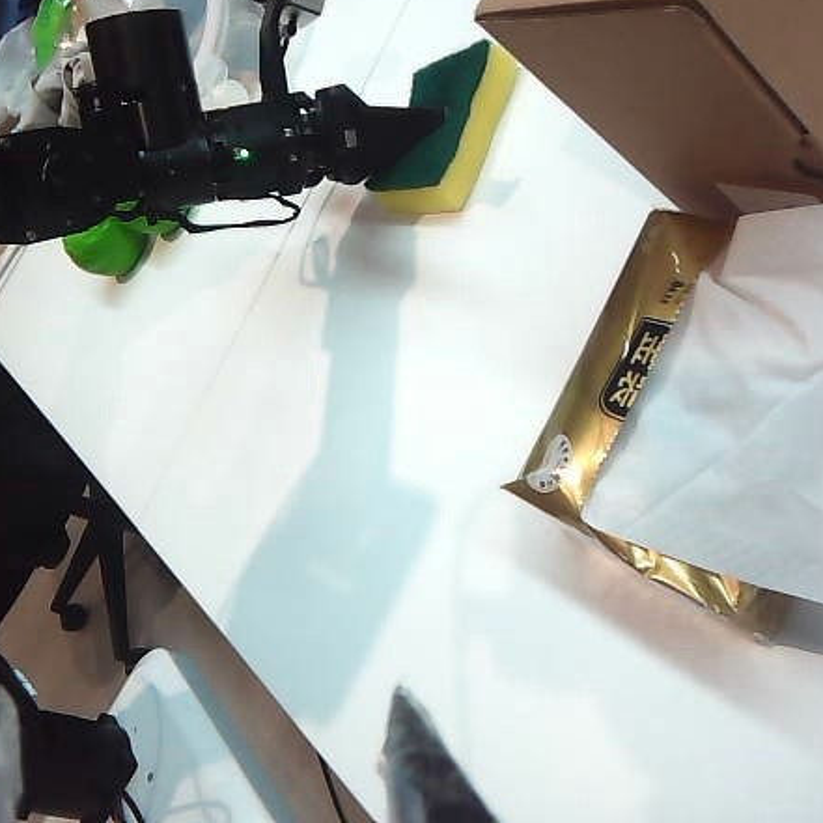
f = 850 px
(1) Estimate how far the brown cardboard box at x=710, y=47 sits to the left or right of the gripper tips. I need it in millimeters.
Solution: right by 120
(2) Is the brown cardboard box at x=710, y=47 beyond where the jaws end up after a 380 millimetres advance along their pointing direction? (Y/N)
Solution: N
